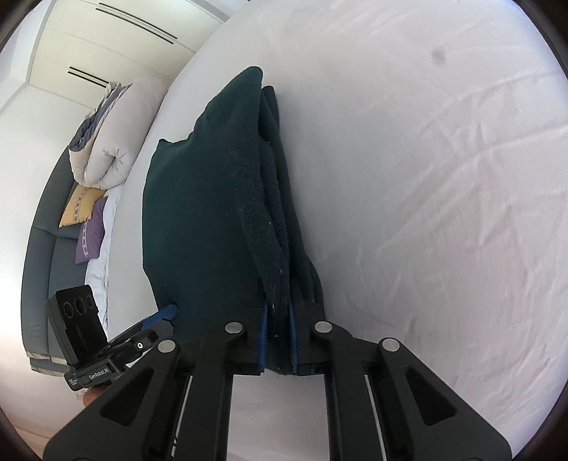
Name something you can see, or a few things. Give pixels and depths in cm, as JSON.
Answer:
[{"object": "white sheet", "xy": [444, 213], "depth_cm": 8.0}]

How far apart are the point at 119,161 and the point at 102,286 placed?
2.200 feet

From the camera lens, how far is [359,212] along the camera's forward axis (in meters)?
0.114

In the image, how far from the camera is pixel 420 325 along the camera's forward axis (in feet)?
0.251

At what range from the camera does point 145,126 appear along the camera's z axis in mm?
921

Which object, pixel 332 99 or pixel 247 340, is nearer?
pixel 247 340

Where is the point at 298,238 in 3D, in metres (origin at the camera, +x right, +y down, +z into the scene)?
(0.013, 0.005, 0.131)

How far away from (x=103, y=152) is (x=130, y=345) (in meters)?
1.064

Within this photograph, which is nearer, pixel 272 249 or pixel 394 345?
pixel 394 345

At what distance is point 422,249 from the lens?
8.5cm

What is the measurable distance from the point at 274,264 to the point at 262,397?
11.0 centimetres

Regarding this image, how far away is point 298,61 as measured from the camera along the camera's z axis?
189 millimetres

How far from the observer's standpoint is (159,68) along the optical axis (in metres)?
1.442

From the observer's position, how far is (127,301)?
1.618 feet

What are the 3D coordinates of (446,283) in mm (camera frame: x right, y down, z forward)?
(76, 24, 73)

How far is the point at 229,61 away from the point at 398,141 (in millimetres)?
434

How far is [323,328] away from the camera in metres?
0.078

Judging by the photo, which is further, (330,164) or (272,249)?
(330,164)
